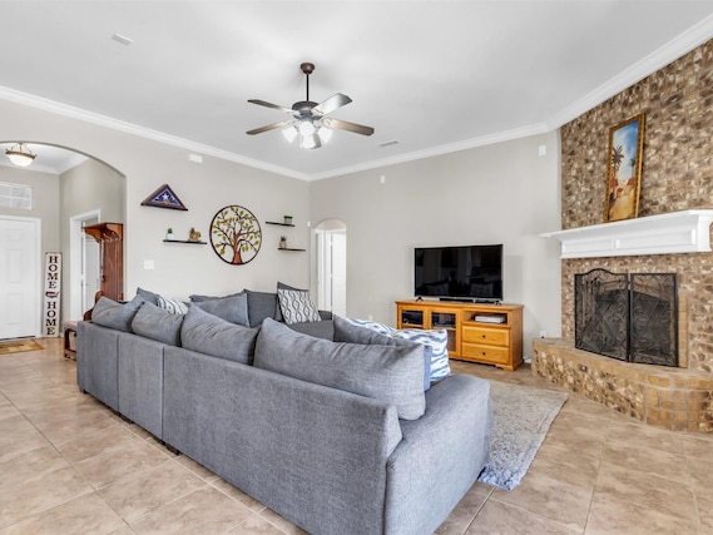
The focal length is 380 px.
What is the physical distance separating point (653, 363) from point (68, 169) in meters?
8.30

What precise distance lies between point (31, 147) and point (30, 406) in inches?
167

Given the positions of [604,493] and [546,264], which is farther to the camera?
[546,264]

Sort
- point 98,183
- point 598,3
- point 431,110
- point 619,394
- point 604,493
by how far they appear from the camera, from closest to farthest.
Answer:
point 604,493 → point 598,3 → point 619,394 → point 431,110 → point 98,183

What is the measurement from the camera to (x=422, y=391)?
1.53m

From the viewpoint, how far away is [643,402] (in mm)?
2922

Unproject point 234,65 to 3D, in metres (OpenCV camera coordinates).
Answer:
(-1.04, -1.72, 3.22)

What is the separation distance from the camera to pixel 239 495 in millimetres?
1906

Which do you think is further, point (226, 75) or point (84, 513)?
point (226, 75)

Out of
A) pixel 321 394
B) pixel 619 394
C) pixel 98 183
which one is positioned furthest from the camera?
pixel 98 183

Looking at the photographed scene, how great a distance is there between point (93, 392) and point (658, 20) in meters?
5.21

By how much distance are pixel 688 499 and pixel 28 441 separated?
152 inches

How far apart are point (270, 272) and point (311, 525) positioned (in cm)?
495

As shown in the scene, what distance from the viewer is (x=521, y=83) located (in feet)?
11.8

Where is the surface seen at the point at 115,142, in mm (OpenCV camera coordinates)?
(-2833, -1474, 4403)

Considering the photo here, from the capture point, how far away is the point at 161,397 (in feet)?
7.73

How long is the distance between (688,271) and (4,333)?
28.8ft

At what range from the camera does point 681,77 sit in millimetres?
3112

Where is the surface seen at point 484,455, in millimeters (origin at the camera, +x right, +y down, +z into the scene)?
(695, 1026, 2106)

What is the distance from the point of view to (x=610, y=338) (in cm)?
349

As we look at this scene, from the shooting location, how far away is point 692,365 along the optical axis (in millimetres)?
2985

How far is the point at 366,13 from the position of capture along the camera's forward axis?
2590 millimetres
